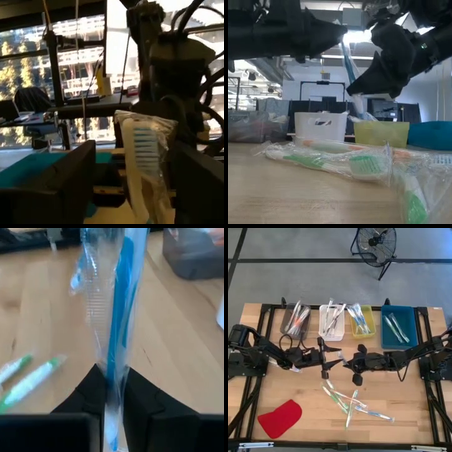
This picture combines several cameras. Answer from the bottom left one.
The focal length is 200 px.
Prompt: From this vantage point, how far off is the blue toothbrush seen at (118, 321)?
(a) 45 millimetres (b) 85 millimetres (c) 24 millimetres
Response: b

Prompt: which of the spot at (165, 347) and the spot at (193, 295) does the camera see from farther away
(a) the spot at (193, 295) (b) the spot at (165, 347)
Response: a

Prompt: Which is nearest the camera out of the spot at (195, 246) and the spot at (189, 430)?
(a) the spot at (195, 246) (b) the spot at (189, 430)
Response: b

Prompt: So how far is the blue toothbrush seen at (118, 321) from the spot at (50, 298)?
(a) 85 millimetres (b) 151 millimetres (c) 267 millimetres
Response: c

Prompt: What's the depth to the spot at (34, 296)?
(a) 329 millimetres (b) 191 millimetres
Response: a

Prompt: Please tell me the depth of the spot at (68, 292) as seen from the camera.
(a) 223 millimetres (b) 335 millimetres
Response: b

